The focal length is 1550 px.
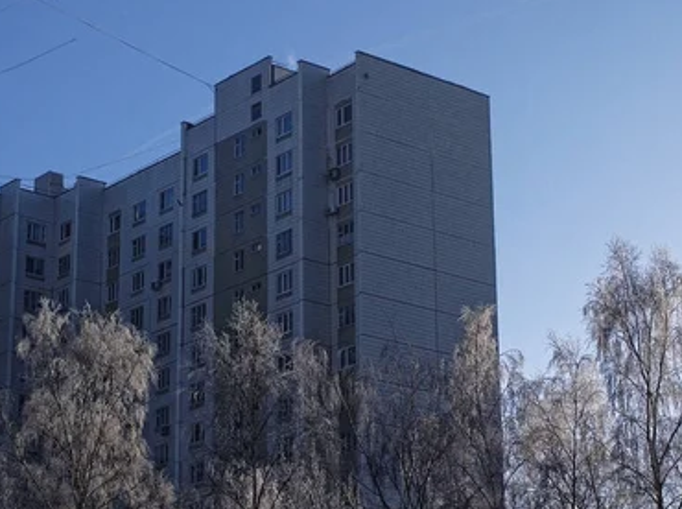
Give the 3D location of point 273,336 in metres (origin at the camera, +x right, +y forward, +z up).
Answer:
(-2.65, 60.79, -3.23)

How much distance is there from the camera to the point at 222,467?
58.9 meters

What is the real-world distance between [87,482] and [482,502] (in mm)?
14407

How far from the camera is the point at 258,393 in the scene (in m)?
59.4

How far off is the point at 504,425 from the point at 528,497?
299cm

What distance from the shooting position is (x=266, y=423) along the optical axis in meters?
60.0

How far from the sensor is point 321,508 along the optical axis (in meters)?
57.7

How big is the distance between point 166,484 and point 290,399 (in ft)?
19.7

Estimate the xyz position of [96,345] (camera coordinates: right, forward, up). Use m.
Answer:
(-9.47, 59.67, -3.54)

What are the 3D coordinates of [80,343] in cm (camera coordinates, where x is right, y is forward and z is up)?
(-1013, 5974, -347)

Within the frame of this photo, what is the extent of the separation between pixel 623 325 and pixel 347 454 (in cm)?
1281

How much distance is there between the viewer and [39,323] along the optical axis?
60.5 metres

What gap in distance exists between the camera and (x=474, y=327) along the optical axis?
60.0m

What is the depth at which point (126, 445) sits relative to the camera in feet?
190

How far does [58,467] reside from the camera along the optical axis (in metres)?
56.7

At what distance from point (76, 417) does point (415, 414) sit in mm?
12632

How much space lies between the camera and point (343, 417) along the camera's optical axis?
65.8 metres

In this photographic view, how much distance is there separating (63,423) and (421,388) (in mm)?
13557
